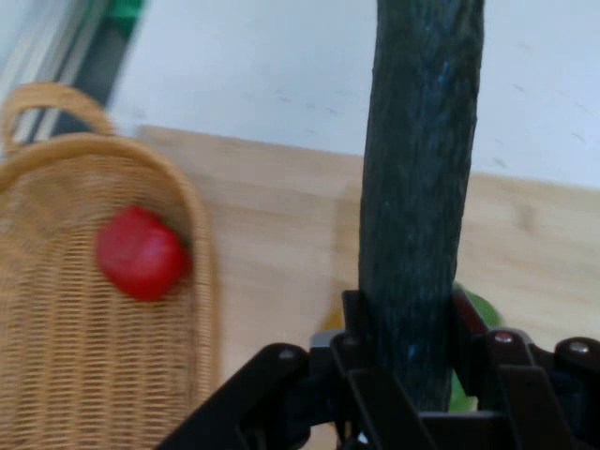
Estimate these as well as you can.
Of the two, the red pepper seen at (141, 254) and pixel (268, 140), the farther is pixel (268, 140).
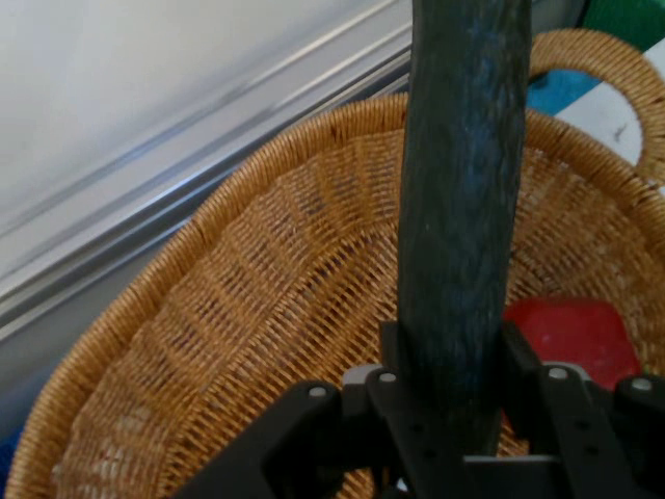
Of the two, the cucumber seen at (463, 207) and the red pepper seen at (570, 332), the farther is the red pepper.
